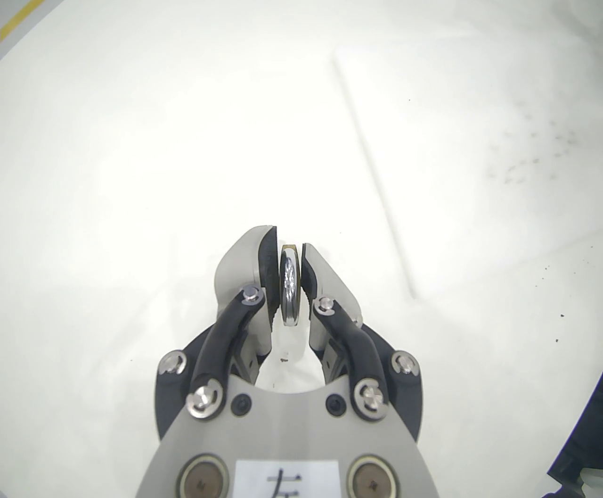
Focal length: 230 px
1. Give me the direct distance from the spot at (345, 208) to the lock @ (288, 283).
Around 8.3 cm
2. Which is at a greater distance from the camera, the lock @ (288, 283) or the spot at (280, 11)?
The spot at (280, 11)
3. Can you estimate how far the spot at (280, 11) is from the spot at (397, 403)?
Around 26.3 cm
4. What's the distance to the spot at (345, 208) from the camera position?
Around 16.3 cm
5. depth from camera for the spot at (208, 40)
Around 16.4 cm
6. Depth reading at the spot at (397, 403)?
Around 6.2 cm
7. Need depth of the spot at (538, 214) from the camera.
Around 17.4 cm
